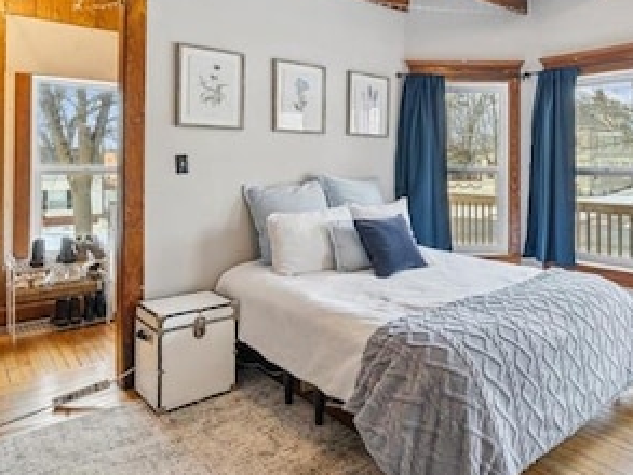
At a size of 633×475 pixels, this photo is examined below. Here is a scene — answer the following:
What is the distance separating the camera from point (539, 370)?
199cm

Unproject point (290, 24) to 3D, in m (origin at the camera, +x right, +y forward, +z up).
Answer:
(-0.15, 3.63, 1.50)

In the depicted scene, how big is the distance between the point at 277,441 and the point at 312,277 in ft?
2.78

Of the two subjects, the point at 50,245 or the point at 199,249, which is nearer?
the point at 199,249

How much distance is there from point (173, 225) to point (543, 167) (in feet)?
8.60

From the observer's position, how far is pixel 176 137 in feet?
11.0

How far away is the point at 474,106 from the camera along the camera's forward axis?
417 cm

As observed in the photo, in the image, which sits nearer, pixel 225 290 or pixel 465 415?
pixel 465 415

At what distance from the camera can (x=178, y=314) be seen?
302 cm

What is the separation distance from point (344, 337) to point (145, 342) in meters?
1.28

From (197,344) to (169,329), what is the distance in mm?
175

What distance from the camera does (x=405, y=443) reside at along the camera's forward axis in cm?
187

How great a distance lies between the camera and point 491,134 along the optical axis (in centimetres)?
413

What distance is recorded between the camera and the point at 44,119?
181 inches

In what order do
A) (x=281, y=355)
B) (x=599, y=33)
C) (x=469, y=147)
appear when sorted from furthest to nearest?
(x=469, y=147), (x=599, y=33), (x=281, y=355)

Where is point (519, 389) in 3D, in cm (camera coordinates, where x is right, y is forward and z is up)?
(78, 192, -57)

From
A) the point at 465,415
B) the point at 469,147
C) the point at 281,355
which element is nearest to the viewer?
the point at 465,415

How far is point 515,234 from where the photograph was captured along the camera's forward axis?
13.3 feet

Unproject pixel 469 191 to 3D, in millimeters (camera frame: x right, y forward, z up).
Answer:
(1355, 4316, 405)

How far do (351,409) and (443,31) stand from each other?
317cm

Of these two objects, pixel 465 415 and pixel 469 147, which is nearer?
pixel 465 415

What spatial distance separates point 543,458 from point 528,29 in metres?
3.15

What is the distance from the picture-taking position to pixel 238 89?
3.48 meters
